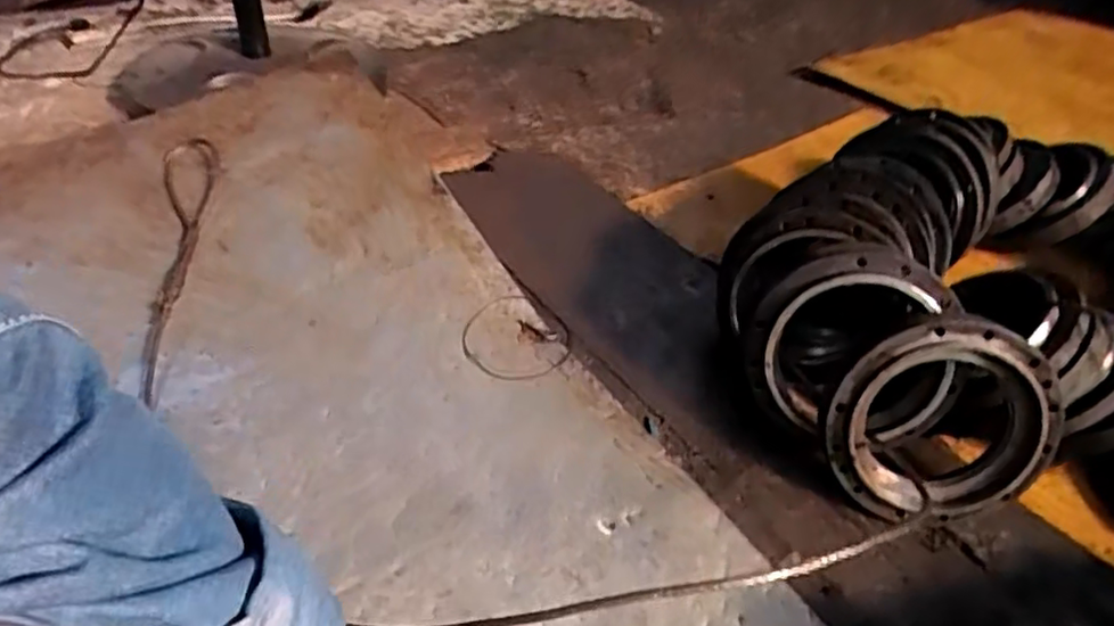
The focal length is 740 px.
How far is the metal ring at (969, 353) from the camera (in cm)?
67.4
